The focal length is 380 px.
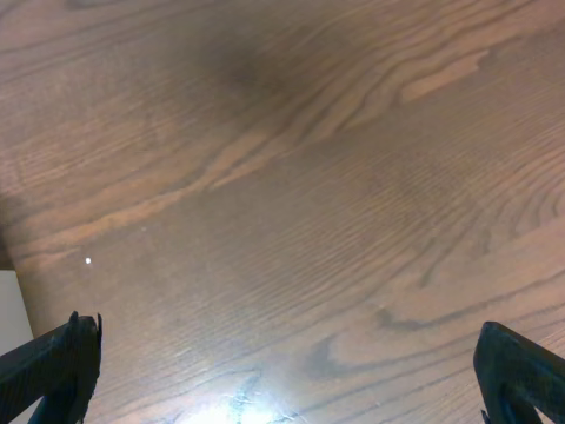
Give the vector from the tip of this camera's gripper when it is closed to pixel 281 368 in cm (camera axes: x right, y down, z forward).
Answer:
(-0.1, 11.4, 27.0)

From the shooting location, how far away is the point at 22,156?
0.389 m

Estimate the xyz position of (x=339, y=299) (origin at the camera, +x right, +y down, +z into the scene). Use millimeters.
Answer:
(56, 86, 376)

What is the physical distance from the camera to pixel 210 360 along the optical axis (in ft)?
1.192

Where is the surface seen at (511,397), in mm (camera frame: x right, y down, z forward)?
(50, 40, 82)

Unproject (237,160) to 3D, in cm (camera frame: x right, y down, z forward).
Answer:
(-4.7, -5.3, 39.6)

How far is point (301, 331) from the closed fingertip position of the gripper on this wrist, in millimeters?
288

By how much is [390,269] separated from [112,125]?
0.321m

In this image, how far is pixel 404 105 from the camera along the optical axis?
411 millimetres

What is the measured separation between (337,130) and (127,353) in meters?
0.304

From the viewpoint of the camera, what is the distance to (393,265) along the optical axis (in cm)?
38.3

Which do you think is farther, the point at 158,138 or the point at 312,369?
the point at 158,138

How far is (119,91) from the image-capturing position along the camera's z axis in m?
0.403

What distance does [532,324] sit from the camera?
37.9 centimetres

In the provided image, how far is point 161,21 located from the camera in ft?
1.371

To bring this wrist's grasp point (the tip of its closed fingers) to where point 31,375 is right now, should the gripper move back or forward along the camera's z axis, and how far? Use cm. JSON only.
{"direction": "back", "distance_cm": 2.3}

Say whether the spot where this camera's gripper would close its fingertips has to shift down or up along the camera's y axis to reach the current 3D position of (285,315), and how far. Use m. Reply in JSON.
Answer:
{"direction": "down", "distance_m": 0.066}

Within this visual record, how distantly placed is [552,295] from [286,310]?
0.893ft

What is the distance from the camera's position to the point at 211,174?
39.2 cm

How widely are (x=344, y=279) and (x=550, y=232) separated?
0.736 feet

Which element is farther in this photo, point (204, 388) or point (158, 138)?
point (158, 138)

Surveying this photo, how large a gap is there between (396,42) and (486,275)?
0.269 m

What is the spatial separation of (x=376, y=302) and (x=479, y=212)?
0.475 ft

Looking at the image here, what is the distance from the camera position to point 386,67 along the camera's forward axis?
418mm
